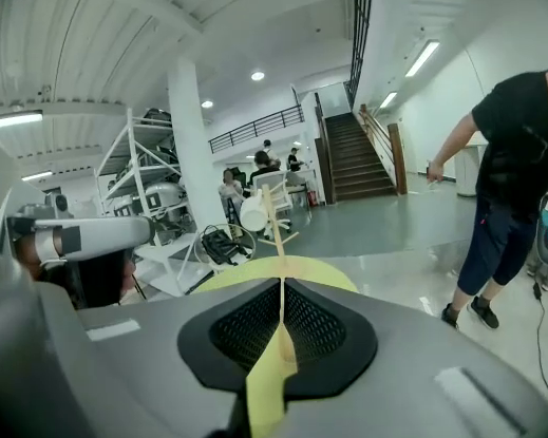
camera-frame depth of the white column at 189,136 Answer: 1.36 m
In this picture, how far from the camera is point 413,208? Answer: 1.71 m
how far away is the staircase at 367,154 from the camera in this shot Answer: 3.29 m
